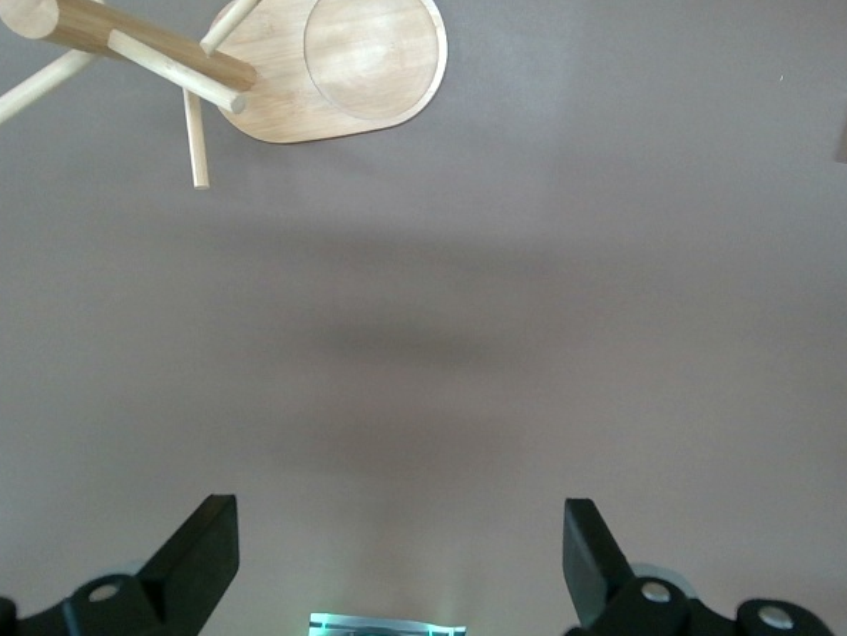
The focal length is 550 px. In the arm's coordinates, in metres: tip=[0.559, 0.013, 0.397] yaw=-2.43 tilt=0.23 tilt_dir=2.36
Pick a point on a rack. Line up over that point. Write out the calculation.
Rack: pixel (341, 53)
Going straight down, the gripper lands at: (420, 234)
Offset right in the image ≈ -0.067 m
Offset up in the image ≈ 0.166 m
Image right, in the arm's axes = (cos(yaw), sin(yaw)) = (cos(-2.43), sin(-2.43)) = (-0.757, -0.653)
Image up, in the arm's axes = (-sin(yaw), cos(yaw)) = (0.653, -0.757)
Move = offset right · image right + offset up · image up = -0.067 · (-0.757, -0.653) + 0.166 · (0.653, -0.757) = (0.159, -0.082) m
New position = tip + move = (0.559, 0.013) + (0.159, -0.082) = (0.718, -0.069) m
Length of the move = √(0.159² + (-0.082)²) = 0.179 m
Lined up before moving (within 0.02 m)? 0.179 ≥ 0.02, so no
